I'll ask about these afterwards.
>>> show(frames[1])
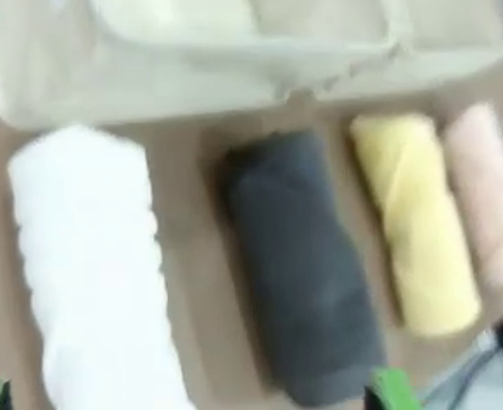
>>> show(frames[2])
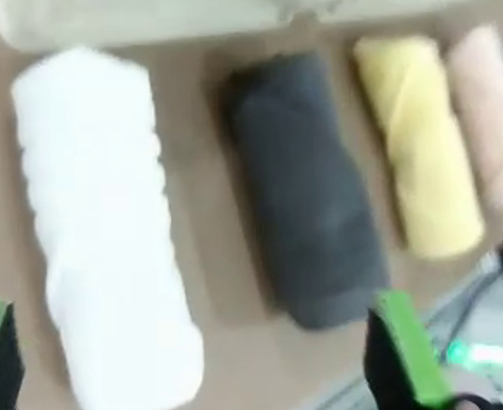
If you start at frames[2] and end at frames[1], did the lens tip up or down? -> Up.
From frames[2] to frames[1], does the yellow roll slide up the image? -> No.
